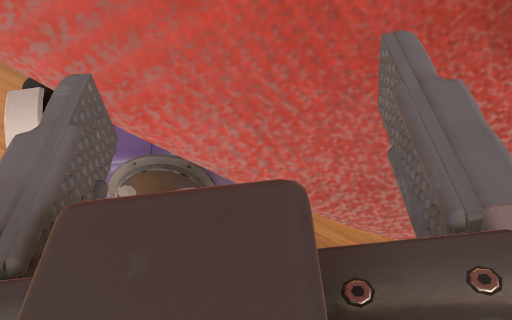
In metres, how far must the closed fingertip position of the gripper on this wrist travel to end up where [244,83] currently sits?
0.115

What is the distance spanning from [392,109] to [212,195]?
0.094 metres

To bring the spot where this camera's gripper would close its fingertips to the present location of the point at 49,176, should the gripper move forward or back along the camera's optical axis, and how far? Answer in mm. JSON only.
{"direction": "back", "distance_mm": 42}

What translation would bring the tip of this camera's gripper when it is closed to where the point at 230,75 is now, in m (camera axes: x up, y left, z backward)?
(0.024, 0.009, -0.110)

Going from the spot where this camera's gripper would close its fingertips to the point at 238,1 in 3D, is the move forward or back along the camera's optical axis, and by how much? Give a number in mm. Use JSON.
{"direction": "forward", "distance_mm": 82}

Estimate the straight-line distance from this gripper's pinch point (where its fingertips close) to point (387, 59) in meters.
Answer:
0.048

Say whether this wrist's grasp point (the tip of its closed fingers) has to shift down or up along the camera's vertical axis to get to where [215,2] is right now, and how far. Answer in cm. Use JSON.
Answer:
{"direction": "up", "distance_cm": 5.6}

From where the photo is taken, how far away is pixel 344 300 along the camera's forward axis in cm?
6.8

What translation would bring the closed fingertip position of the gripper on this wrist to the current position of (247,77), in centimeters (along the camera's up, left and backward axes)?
(2.4, -0.1, -11.1)

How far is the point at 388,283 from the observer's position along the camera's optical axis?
0.069m

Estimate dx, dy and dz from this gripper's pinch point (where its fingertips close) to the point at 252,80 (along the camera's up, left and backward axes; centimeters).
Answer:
(2.2, -0.3, -11.2)

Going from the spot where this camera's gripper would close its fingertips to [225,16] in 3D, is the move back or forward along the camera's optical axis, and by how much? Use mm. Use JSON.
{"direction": "forward", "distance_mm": 87}

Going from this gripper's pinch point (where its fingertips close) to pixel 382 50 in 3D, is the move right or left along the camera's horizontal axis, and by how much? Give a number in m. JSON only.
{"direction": "right", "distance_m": 0.043}

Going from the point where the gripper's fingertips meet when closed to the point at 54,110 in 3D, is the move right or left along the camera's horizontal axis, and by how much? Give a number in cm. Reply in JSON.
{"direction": "left", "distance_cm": 5.2}

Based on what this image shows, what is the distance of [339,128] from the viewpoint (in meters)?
0.293

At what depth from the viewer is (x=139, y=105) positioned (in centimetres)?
27.8

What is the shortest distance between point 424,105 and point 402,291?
6.0cm

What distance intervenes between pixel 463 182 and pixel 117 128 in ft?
2.654

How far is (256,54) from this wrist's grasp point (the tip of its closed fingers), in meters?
0.107

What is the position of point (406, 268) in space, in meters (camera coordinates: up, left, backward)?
(-0.016, -0.022, -0.070)
